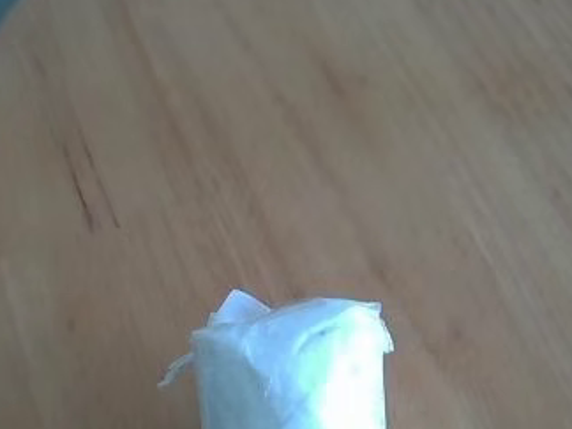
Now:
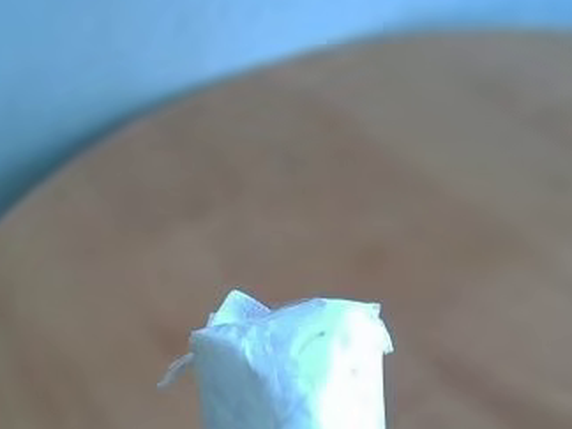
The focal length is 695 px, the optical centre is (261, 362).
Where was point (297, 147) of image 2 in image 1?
out of view
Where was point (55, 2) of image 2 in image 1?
out of view
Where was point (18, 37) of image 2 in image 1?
out of view
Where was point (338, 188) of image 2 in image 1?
out of view
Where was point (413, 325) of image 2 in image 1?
out of view
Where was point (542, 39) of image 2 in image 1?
out of view
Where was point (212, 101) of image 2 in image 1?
out of view
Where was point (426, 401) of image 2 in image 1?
out of view
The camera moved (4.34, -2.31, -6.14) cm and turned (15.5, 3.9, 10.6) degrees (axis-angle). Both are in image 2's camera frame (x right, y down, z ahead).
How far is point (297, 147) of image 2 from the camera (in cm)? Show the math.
In image 1: out of view, so can't triangulate
Depth: about 41.7 cm
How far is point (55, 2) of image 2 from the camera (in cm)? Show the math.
In image 1: out of view, so can't triangulate
Depth: about 40.6 cm
